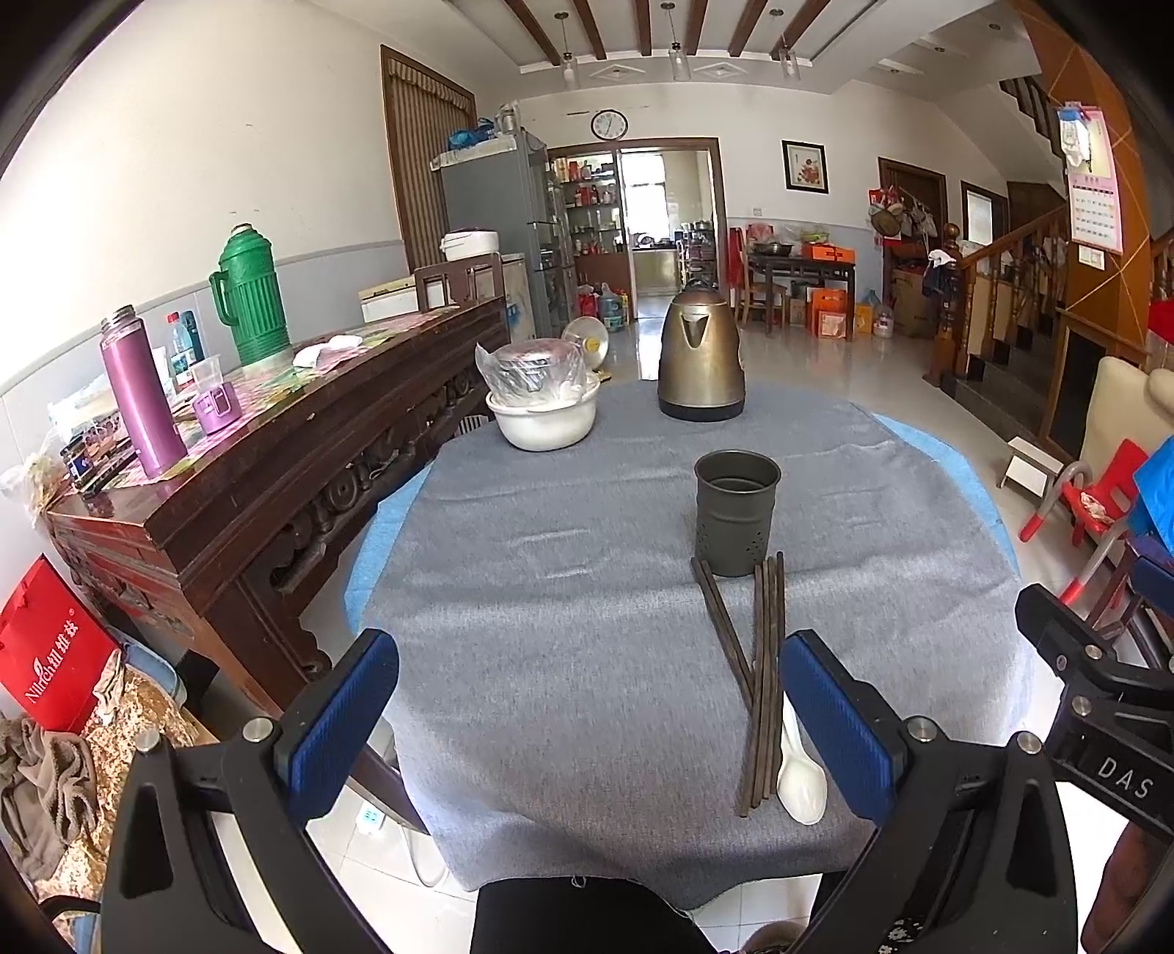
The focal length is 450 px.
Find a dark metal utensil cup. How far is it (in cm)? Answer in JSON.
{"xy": [736, 512], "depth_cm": 37.0}
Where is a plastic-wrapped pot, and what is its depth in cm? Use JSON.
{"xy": [538, 370], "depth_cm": 61.6}
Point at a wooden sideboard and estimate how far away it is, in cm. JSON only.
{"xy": [243, 470], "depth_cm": 37.2}
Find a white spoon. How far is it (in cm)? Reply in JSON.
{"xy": [798, 778], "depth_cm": 22.9}
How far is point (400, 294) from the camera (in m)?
1.644
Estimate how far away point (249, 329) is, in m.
0.692
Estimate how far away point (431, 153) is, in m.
2.215
